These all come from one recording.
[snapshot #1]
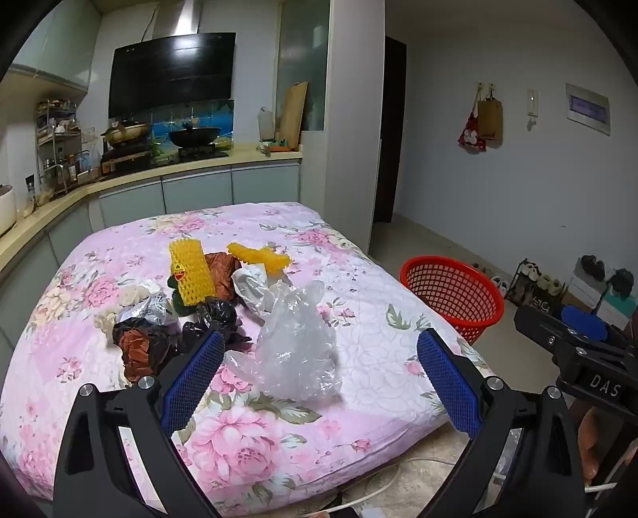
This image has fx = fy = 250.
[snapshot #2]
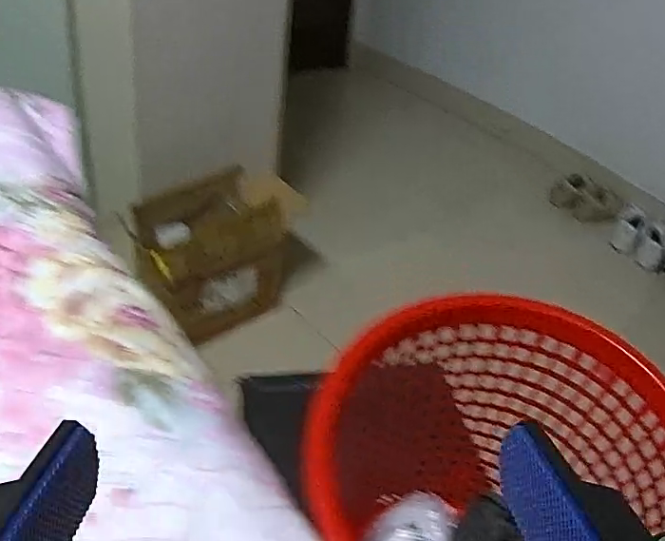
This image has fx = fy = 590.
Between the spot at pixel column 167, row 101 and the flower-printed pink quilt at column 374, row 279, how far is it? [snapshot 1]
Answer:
64.5 in
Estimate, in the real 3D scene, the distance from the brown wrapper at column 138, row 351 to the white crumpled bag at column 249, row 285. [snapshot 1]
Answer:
5.4 in
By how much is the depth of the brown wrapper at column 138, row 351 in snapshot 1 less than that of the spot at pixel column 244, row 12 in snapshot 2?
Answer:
32.2 in
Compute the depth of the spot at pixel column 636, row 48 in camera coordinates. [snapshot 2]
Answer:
60.5 in
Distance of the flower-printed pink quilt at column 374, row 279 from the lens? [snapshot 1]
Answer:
14.1 in
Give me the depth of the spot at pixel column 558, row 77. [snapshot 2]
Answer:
70.7 in
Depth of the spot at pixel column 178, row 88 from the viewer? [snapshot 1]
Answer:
41.6 in
